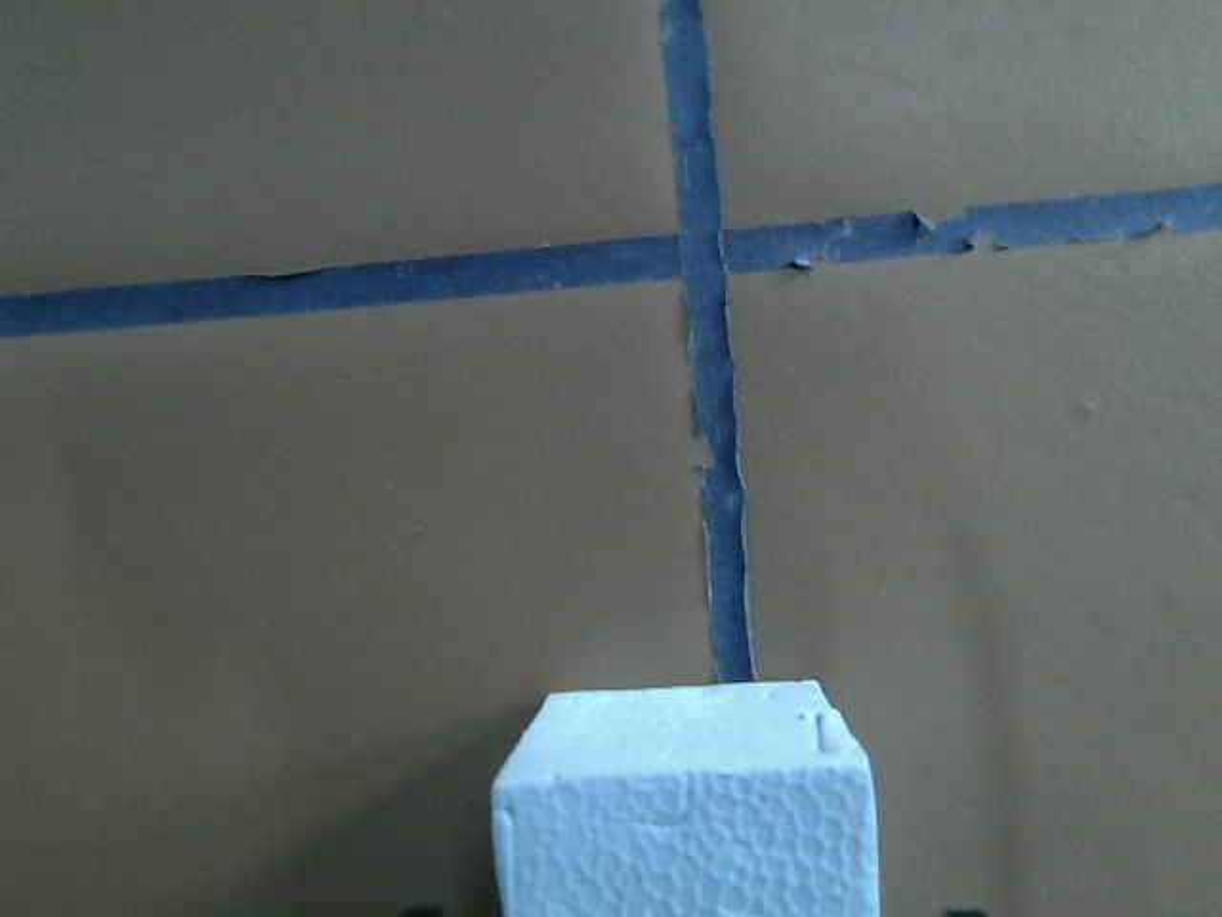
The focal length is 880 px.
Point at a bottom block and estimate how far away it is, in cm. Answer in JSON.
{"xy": [711, 801], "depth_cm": 13.6}
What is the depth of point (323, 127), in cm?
20.4
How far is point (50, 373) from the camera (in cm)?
20.9
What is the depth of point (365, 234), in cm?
20.3
